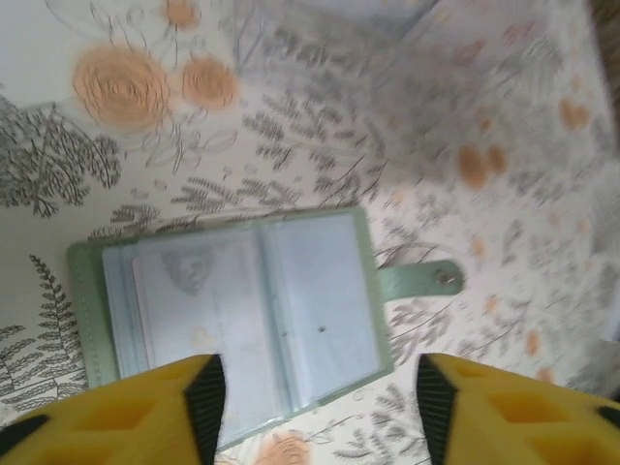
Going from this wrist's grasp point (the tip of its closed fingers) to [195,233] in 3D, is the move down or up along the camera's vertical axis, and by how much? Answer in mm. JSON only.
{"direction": "up", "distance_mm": 34}

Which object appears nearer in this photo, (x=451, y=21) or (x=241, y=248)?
(x=241, y=248)

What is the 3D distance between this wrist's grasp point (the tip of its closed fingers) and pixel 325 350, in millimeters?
113

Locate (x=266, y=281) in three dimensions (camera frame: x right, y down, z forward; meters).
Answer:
(-0.023, 0.024, 0.189)

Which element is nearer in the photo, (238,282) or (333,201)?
(238,282)

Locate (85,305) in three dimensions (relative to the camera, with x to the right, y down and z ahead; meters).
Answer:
(-0.092, 0.029, 0.152)

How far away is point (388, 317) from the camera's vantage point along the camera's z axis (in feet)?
0.794

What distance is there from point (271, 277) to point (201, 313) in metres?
0.039

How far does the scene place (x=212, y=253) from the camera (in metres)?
0.175

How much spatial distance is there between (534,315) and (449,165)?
0.530 ft

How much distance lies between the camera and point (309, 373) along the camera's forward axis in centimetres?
19.6

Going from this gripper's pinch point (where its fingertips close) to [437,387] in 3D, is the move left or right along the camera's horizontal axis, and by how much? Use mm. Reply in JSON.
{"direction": "right", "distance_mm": 23}

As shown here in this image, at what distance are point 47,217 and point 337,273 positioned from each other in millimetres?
140

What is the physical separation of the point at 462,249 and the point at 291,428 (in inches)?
7.21

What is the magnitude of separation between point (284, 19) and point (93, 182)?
148 millimetres

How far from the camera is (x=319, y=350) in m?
0.201

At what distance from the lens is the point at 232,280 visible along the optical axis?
179mm

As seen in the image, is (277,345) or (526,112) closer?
(277,345)

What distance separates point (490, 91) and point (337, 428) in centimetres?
31.5

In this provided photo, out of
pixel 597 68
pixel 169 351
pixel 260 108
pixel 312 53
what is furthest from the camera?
pixel 597 68

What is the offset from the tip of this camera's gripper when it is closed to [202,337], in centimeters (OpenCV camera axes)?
(-5.1, 1.2, 7.4)

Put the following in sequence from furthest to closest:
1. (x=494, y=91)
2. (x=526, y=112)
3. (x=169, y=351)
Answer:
(x=526, y=112), (x=494, y=91), (x=169, y=351)

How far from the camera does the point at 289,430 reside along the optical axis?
0.194 meters

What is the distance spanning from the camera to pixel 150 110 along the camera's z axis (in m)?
0.178

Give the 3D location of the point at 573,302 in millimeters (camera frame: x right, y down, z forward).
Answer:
(263, 70, 378)

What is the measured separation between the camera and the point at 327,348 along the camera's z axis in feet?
0.671

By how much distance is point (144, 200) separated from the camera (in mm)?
171
